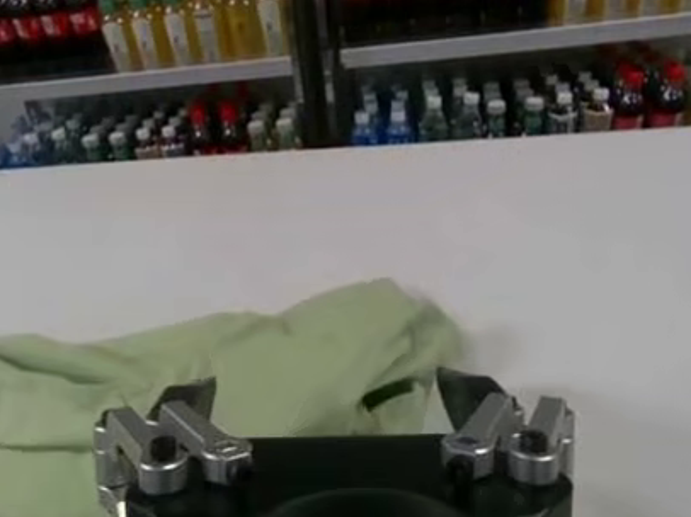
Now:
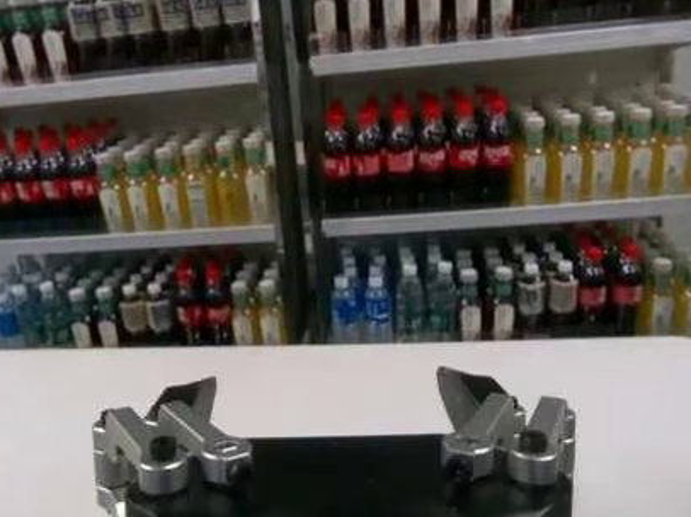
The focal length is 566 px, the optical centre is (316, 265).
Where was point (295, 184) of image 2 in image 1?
[312, 13]
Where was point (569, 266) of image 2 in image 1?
[605, 94]
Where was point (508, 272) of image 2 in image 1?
[538, 103]
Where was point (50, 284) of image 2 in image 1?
[62, 132]
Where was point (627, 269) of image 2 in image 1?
[668, 96]
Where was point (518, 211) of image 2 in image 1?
[555, 32]
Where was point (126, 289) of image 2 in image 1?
[140, 134]
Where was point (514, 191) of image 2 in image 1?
[552, 8]
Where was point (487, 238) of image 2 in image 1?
[517, 69]
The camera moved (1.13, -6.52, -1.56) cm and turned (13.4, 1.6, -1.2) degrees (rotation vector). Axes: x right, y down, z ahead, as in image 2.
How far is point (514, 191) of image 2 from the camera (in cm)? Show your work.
Match in image 1: (552, 8)
Lens distortion: small
With the camera's turn undone = (552, 8) rotated by (-13.4, -1.6, 1.2) degrees = (521, 161)
Parallax in y = 161 − 191 = -30 px
Pixels from centre = 161 − 265 = -104 px
Depth = (focal length × move down − pixels from centre × move ahead) / parallax = (566 × (-6.52) − (-104) × (-1.56)) / (-30) = (-3690.32 − 162.24) / (-30) = -3852.56 / (-30) = 128.4 cm
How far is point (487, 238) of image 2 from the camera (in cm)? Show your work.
Match in image 1: (517, 69)
Lens distortion: small
With the camera's turn undone = (517, 69) rotated by (-13.4, -1.6, 1.2) degrees = (492, 213)
Parallax in y = 213 − 238 = -25 px
Pixels from centre = 213 − 265 = -52 px
Depth = (focal length × move down − pixels from centre × move ahead) / parallax = (566 × (-6.52) − (-52) × (-1.56)) / (-25) = (-3690.32 − 81.12) / (-25) = -3771.44 / (-25) = 150.9 cm
